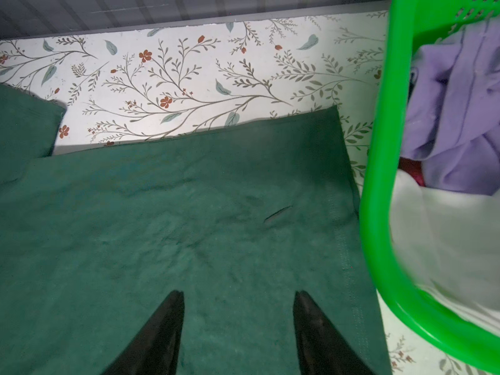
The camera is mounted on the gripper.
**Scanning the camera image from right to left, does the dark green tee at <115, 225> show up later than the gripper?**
yes

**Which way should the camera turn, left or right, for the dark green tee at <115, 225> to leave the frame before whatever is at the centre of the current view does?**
right

